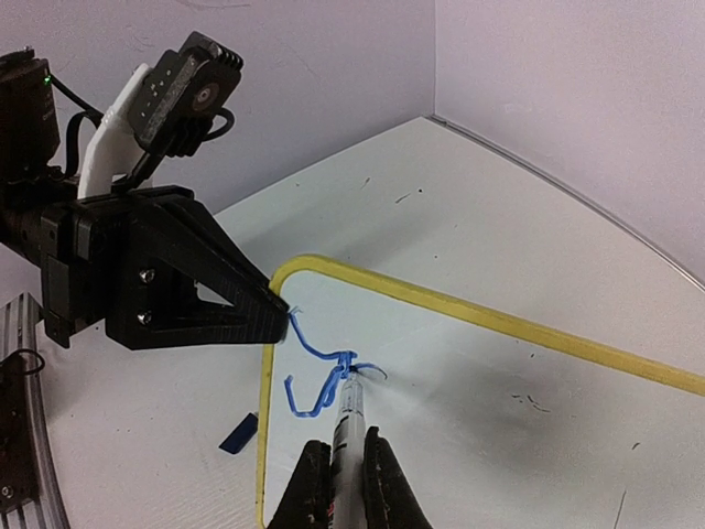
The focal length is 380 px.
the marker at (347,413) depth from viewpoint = 11.6 cm.
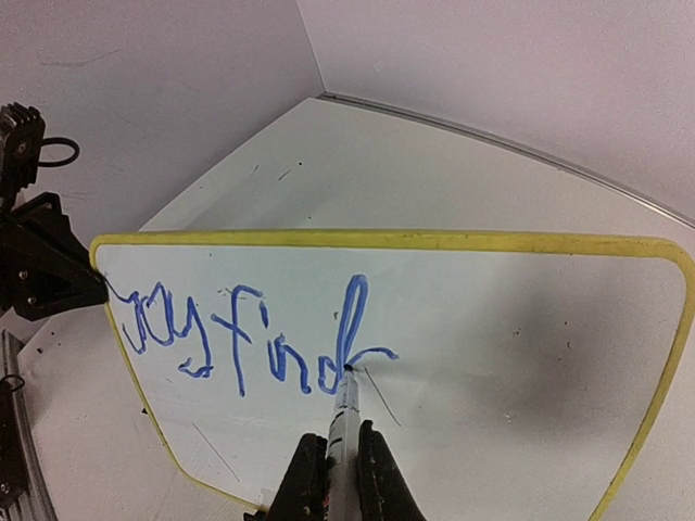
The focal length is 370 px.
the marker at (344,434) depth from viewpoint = 9.0 cm.
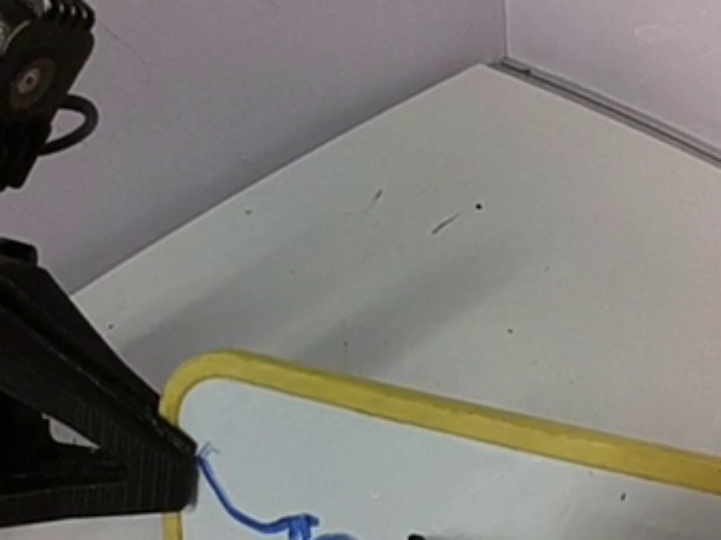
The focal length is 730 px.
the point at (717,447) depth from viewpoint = 33.5 cm.
